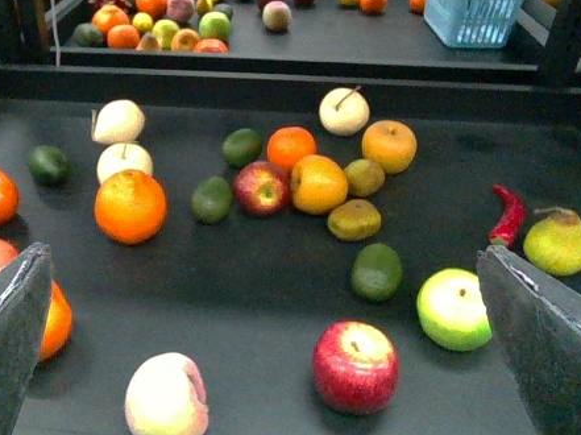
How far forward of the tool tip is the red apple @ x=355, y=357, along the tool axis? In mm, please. 254 millimetres ahead.
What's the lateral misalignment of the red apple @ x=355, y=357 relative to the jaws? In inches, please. About 4.7 inches to the right, I think.
